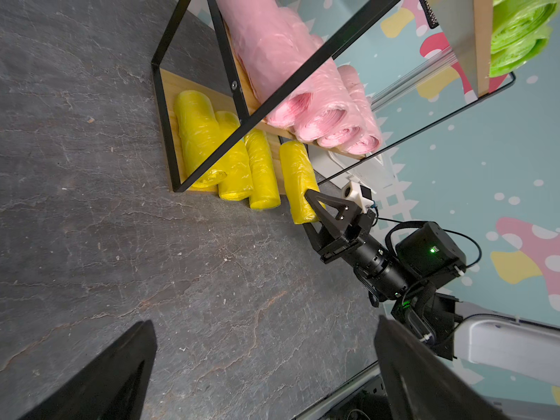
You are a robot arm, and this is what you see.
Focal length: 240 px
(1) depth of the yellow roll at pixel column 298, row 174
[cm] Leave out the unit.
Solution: 37.8
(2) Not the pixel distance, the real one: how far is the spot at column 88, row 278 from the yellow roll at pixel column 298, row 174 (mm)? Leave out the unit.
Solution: 294
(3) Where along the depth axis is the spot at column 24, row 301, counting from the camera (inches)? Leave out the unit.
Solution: 7.1
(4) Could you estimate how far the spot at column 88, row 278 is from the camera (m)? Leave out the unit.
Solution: 0.218
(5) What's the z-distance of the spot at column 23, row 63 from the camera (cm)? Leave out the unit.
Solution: 22.9
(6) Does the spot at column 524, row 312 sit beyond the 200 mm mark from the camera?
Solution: yes
